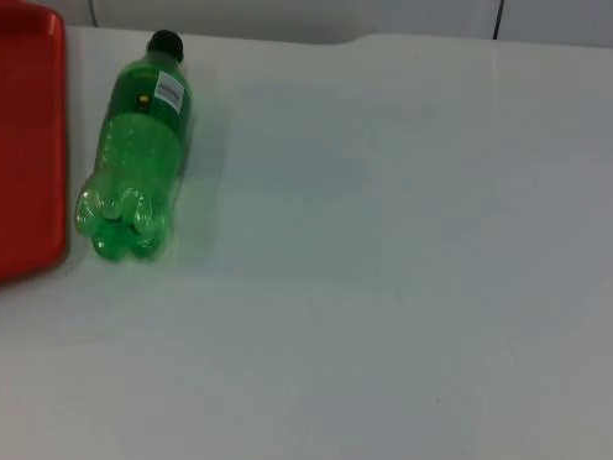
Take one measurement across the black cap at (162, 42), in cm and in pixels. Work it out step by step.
Real size ≈ 2.7 cm
Endpoints: (151, 38), (182, 49)
Apparent size = √((182 − 151)² + (49 − 38)²) = 33 px
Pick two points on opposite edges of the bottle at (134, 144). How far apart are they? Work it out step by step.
Real size ≈ 5.9 cm
Endpoints: (99, 138), (183, 153)
Apparent size = √((183 − 99)² + (153 − 138)²) = 85 px
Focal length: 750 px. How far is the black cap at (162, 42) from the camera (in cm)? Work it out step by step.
Distance from the camera = focal length × real size / apparent size = 750 × 2.7 / 33 = 61.4 cm
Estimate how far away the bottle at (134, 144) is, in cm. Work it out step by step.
Distance from the camera = focal length × real size / apparent size = 750 × 5.9 / 85 = 52.1 cm
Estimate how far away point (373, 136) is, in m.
0.61
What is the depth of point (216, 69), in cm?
67.5
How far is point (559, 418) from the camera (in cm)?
44.0
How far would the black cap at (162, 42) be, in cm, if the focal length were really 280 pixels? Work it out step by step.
Distance from the camera = focal length × real size / apparent size = 280 × 2.7 / 33 = 22.9 cm
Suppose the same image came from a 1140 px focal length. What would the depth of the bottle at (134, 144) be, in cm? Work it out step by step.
Distance from the camera = focal length × real size / apparent size = 1140 × 5.9 / 85 = 79.1 cm
